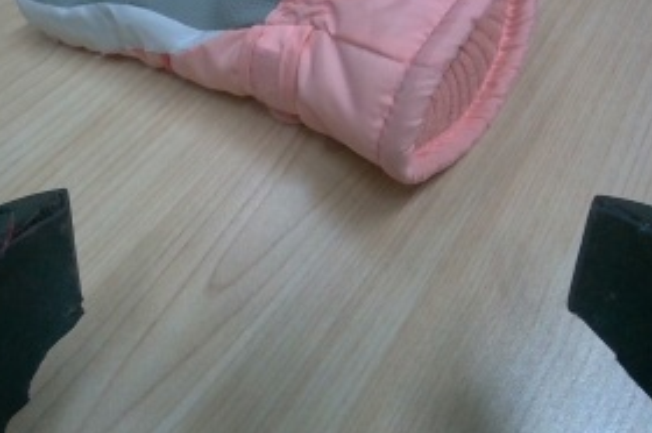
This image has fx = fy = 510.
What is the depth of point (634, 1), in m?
0.196
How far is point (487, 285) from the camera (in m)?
0.132
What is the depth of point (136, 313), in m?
0.136
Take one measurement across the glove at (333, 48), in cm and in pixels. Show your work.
True size ≈ 15.9 cm
Endpoints: (91, 48), (522, 48)
Size in the image = 522 - 91 = 431 px
